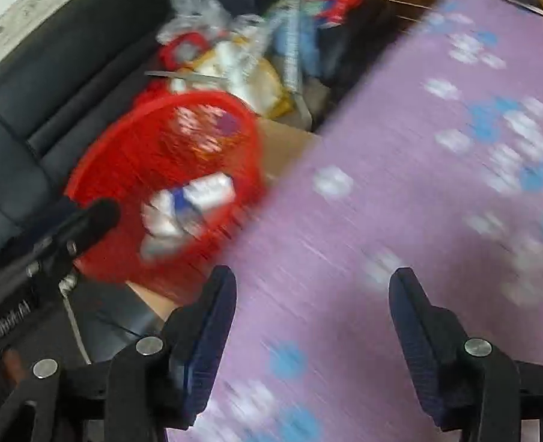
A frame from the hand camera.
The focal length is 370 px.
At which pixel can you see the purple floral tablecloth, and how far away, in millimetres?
(438, 244), 218 mm
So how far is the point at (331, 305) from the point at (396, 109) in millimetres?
~179 mm
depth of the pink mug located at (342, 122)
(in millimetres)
I don't see any pink mug in this image.
